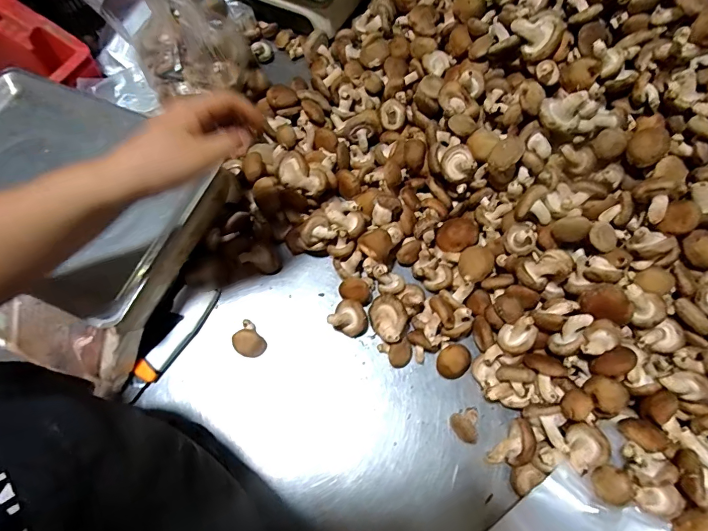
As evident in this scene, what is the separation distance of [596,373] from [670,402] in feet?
0.220

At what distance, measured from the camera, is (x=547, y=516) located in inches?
15.73

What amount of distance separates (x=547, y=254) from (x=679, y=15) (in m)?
0.319

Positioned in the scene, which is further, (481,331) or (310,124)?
(310,124)

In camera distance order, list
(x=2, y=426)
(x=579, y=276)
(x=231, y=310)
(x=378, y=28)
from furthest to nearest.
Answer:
1. (x=378, y=28)
2. (x=231, y=310)
3. (x=579, y=276)
4. (x=2, y=426)

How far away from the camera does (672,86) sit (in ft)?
1.541

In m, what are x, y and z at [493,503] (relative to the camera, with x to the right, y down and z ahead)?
(0.157, 0.268, 0.444)

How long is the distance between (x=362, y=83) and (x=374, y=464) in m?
0.554

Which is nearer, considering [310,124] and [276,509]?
[276,509]

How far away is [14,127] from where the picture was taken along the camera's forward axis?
1.671 feet

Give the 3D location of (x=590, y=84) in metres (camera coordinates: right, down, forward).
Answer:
(0.289, -0.221, 0.482)

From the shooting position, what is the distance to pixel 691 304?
427 millimetres

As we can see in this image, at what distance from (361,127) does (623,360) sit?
0.443 meters

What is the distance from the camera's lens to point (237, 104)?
13.21 inches

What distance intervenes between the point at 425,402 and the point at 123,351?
1.173ft

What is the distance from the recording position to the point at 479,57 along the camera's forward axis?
0.539m

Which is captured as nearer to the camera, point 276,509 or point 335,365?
point 276,509

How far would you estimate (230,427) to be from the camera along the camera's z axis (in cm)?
47.2

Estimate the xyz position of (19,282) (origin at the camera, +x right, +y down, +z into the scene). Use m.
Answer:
(-0.274, 0.014, 0.323)

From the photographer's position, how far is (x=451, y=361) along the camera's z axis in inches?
18.93

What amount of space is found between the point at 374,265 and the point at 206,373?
0.825 feet

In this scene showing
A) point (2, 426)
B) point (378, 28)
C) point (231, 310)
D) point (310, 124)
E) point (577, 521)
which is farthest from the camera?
point (378, 28)

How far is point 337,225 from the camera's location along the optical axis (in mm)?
498
